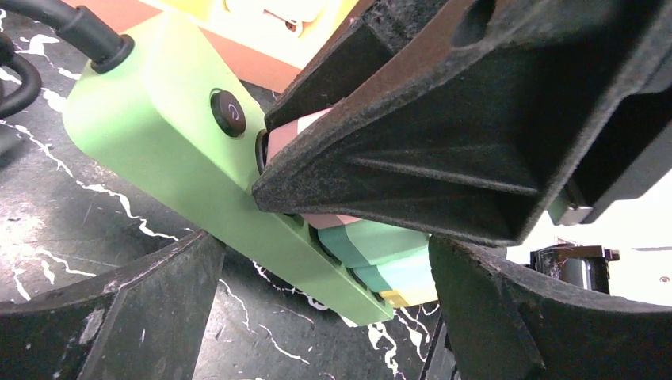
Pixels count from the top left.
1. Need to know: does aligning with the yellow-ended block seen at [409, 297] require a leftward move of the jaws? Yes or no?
no
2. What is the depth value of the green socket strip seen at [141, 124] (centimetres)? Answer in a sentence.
It's 9 cm away.
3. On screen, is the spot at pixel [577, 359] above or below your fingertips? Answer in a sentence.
In the shot, the spot at pixel [577, 359] is below the fingertips.
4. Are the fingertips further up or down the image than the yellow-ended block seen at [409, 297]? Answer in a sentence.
In the image, the fingertips appear further up.
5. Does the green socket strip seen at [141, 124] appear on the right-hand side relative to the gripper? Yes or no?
no
